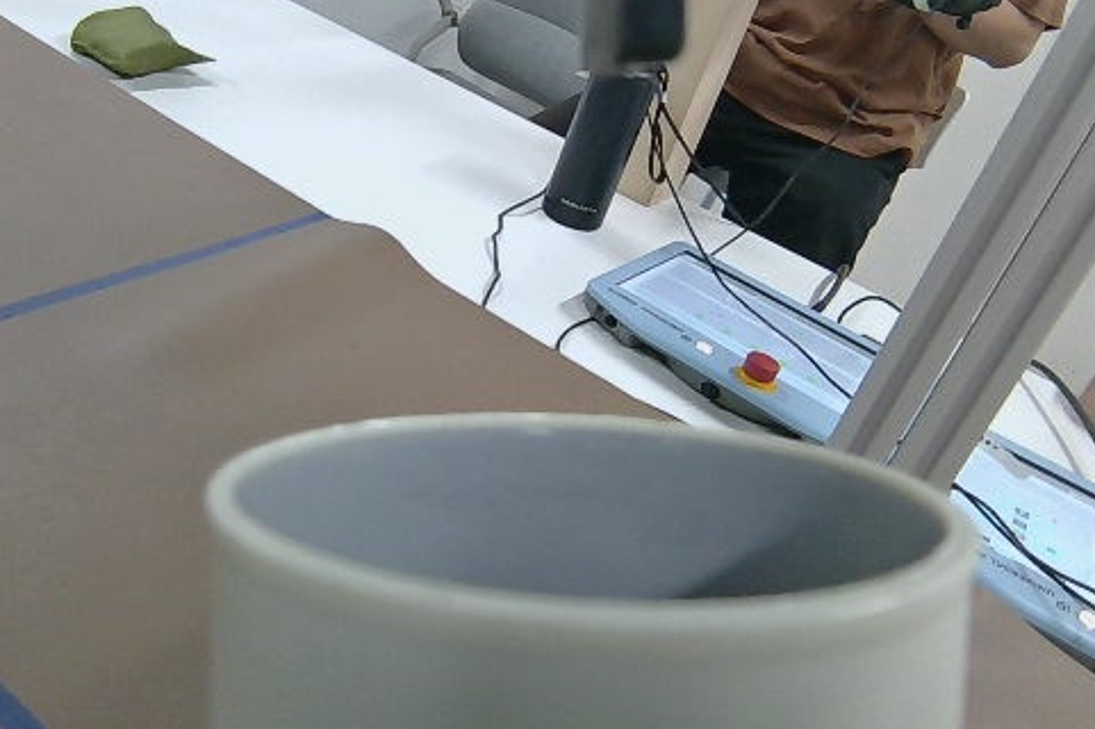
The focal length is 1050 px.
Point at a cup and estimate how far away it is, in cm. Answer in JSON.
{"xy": [497, 611], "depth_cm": 9.4}
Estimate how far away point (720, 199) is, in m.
1.573
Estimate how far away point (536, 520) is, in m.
0.156
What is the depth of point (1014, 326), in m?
0.501
